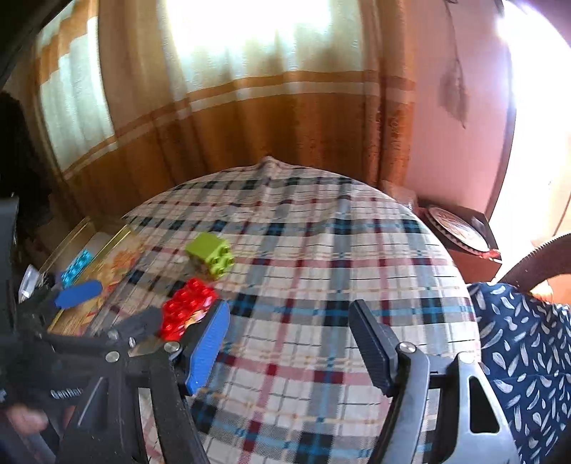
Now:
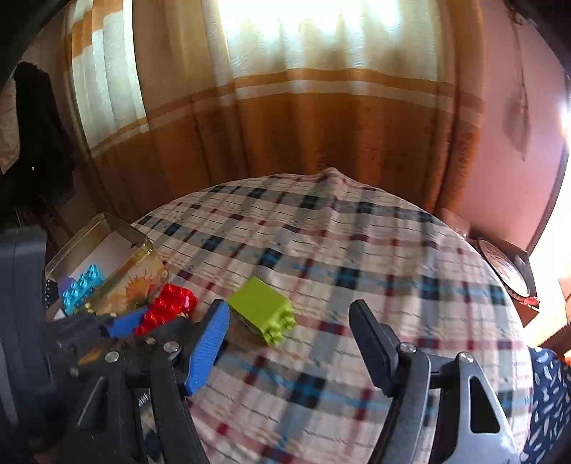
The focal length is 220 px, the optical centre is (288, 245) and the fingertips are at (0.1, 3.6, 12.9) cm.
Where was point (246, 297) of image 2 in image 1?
[198, 244]
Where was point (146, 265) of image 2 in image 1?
[128, 242]
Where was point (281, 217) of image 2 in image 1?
[228, 198]
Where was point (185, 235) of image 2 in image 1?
[155, 223]
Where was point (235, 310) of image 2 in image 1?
[190, 254]
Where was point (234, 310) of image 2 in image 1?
[190, 254]
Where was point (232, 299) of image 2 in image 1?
[188, 247]
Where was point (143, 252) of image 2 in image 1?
[125, 231]
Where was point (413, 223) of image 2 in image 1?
[332, 186]
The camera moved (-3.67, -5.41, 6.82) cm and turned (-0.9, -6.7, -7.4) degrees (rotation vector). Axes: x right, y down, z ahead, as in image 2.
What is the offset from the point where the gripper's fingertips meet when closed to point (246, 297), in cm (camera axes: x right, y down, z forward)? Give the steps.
In image 1: (198, 244)
Lens distortion: small
Corrected for the turn = (198, 244) rotated by (0.9, 6.7, 7.4) degrees = (228, 231)
Parallax in y = 231 - 297 = -66 px
Pixels from centre = 231 - 245 = -14 px
Depth = (focal length × move down - pixels from centre × move ahead) / parallax = (220 × (-5.41) - (-14) × 6.82) / (-66) = (-1190.2 - (-95.48)) / (-66) = -1094.72 / (-66) = 16.6 cm
Right of the camera = (x - centre x) × depth / focal length = (246 - 288) × 16.6 / 220 = -3.2 cm
Down from the camera = (y - centre y) × depth / focal length = (297 - 245) × 16.6 / 220 = 3.9 cm
From the fingertips = (right, down, depth) - fingertips = (-3.2, 3.9, 16.6) - (0.1, 3.6, 12.9) = (-3.3, 0.3, 3.7) cm
Between the fingers? no
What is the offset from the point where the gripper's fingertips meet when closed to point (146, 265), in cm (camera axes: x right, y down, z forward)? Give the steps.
In image 1: (128, 242)
Lens distortion: too large to triangulate
Depth ≈ 18.9 cm
Right of the camera ≈ -14.3 cm
Down from the camera ≈ 2.0 cm
From the fingertips = (right, down, depth) - fingertips = (-14.3, 2.0, 18.9) - (0.1, 3.6, 12.9) = (-14.4, -1.6, 6.0) cm
Between the fingers? no
